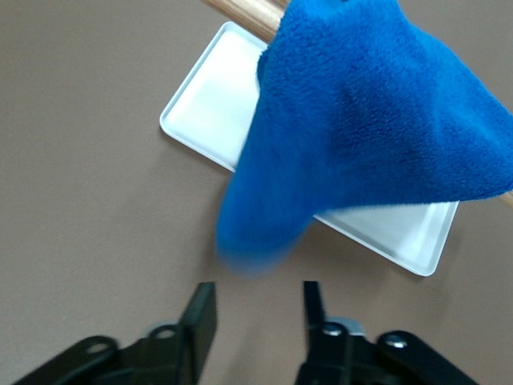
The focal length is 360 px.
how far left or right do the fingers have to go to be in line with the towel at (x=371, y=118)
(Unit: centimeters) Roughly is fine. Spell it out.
right: five centimetres

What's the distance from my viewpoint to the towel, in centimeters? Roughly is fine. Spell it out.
fifteen centimetres

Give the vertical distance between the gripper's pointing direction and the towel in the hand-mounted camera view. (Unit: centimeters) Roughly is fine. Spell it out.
up: eight centimetres

